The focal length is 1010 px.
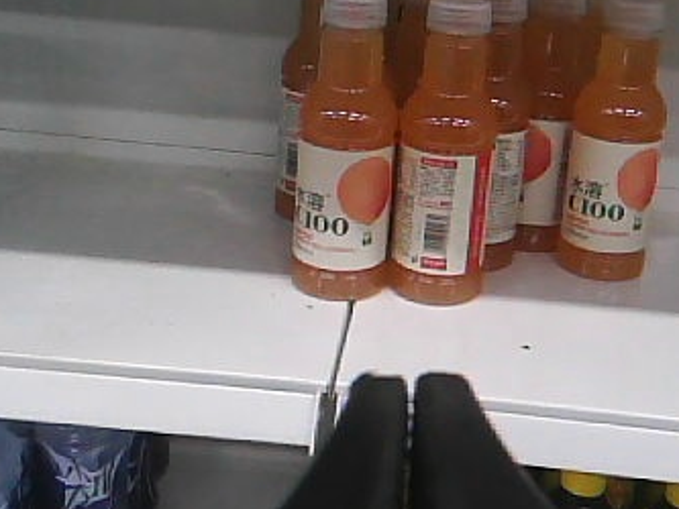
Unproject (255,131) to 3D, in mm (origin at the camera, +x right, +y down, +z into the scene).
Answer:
(-73, -107, 880)

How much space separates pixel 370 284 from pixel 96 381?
18.8 centimetres

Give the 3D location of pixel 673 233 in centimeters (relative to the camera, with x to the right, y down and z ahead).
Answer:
(27.2, -1.7, 80.9)

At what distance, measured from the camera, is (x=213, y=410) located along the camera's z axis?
57.7 centimetres

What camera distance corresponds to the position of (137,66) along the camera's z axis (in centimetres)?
87.1

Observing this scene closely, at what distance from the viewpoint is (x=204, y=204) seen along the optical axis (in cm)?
81.2

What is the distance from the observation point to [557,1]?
70.7 centimetres

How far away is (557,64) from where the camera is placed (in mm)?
714

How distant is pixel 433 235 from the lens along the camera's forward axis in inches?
25.56

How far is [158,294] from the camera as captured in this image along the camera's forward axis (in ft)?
2.19

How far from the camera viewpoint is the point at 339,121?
2.046 ft

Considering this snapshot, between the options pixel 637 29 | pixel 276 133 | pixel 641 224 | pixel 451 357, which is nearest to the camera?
pixel 451 357

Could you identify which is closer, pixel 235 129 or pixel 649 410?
pixel 649 410

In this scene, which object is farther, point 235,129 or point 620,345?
point 235,129

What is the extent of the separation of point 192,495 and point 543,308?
43.3cm

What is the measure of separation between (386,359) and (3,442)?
0.29 metres

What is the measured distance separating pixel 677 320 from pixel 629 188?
0.317 feet

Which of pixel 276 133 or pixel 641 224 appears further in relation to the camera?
pixel 276 133

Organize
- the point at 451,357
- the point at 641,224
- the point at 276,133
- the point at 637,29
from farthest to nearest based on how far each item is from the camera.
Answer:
1. the point at 276,133
2. the point at 641,224
3. the point at 637,29
4. the point at 451,357

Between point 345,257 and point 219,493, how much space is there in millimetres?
391

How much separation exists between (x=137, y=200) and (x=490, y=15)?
336mm

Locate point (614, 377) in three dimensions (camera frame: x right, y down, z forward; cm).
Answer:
(16.3, 7.3, 59.4)

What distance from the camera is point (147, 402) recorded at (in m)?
0.58
